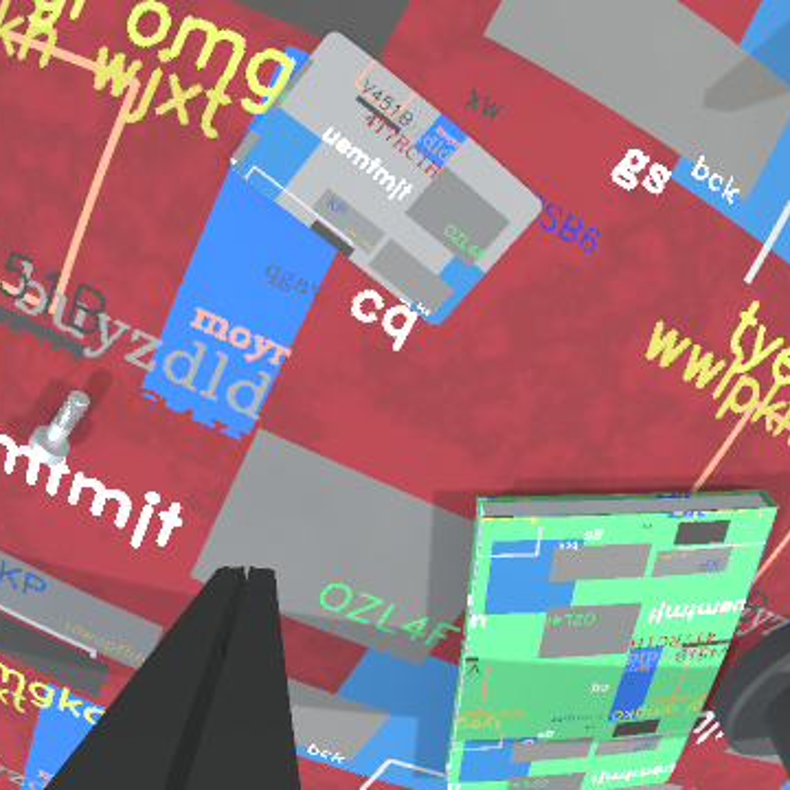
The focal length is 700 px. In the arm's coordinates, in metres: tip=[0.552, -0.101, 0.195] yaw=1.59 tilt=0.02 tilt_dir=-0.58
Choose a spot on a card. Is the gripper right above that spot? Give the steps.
Card: pixel (385, 178)
Spot straight below the gripper: (311, 337)
Error right in the image ~ 0.023 m
Error up in the image ~ 0.053 m
Image right, in the arm's axes = (cos(yaw), sin(yaw)) = (cos(1.59), sin(1.59)) = (-0.019, 1.000)
Image up, in the arm's axes = (-sin(yaw), cos(yaw)) = (-1.000, -0.019)
Move = error right * image right + error up * image up = 0.023 * (-0.019, 1.000) + 0.053 * (-1.000, -0.019) = (-0.053, 0.022) m
Goal = tip + move = (0.552, -0.101) + (-0.053, 0.022) = (0.499, -0.079) m
Distance to move = sqrt((-0.053)**2 + 0.022**2) = 0.057 m
Lined up (within 0.02 m)? 0.057 >= 0.02, so no
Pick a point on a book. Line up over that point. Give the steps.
Book: pixel (597, 633)
Spot straight below the gripper: (311, 337)
Error right in the image ~ 0.116 m
Error up in the image ~ -0.118 m
Image right, in the arm's axes = (cos(yaw), sin(yaw)) = (cos(1.59), sin(1.59)) = (-0.019, 1.000)
Image up, in the arm's axes = (-sin(yaw), cos(yaw)) = (-1.000, -0.019)
Move = error right * image right + error up * image up = 0.116 * (-0.019, 1.000) + (-0.118) * (-1.000, -0.019) = (0.116, 0.118) m
Goal = tip + move = (0.552, -0.101) + (0.116, 0.118) = (0.668, 0.017) m
Distance to move = sqrt(0.116**2 + 0.118**2) = 0.165 m
Lined up to begin with (within 0.02 m)? 0.165 >= 0.02, so no
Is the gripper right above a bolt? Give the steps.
Bolt: pixel (53, 437)
Spot straight below the gripper: (311, 337)
Error right in the image ~ -0.094 m
Error up in the image ~ -0.035 m
Image right, in the arm's axes = (cos(yaw), sin(yaw)) = (cos(1.59), sin(1.59)) = (-0.019, 1.000)
Image up, in the arm's axes = (-sin(yaw), cos(yaw)) = (-1.000, -0.019)
Move = error right * image right + error up * image up = -0.094 * (-0.019, 1.000) + (-0.035) * (-1.000, -0.019) = (0.037, -0.093) m
Goal = tip + move = (0.552, -0.101) + (0.037, -0.093) = (0.589, -0.194) m
Distance to move = sqrt(0.037**2 + (-0.093)**2) = 0.100 m
Lined up (within 0.02 m)? 0.100 >= 0.02, so no
